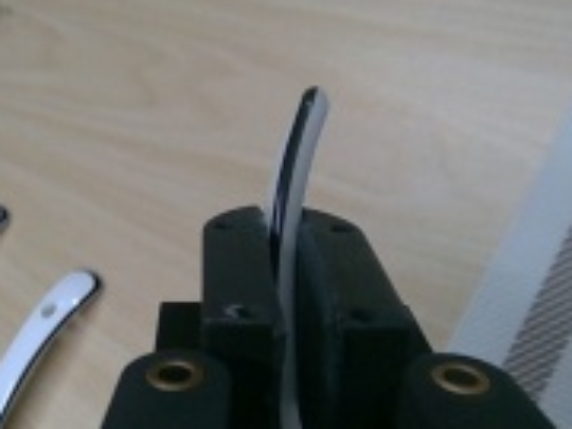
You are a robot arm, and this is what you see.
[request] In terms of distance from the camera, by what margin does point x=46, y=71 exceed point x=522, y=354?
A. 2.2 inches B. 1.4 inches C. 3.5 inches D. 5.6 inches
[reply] D. 5.6 inches
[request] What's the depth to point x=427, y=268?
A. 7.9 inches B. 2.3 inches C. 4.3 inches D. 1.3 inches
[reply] A. 7.9 inches
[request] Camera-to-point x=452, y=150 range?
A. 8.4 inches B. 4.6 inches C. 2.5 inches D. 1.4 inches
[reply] A. 8.4 inches
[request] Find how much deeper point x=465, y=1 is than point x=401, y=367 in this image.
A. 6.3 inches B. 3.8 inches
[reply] A. 6.3 inches
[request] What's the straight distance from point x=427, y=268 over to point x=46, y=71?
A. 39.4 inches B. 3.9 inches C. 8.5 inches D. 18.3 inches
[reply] C. 8.5 inches
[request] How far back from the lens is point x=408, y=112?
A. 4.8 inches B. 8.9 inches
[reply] B. 8.9 inches
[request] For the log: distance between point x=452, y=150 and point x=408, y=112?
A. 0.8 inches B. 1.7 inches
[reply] A. 0.8 inches
